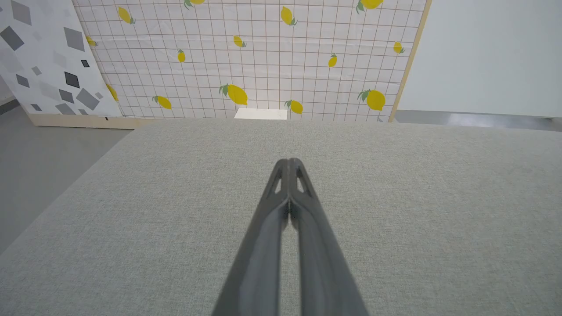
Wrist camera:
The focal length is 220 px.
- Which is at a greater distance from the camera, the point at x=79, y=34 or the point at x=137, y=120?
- the point at x=137, y=120
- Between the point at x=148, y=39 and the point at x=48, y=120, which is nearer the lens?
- the point at x=148, y=39
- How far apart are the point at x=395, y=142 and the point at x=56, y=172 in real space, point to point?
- around 49.1 in
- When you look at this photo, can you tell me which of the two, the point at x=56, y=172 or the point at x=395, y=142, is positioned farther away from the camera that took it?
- the point at x=56, y=172
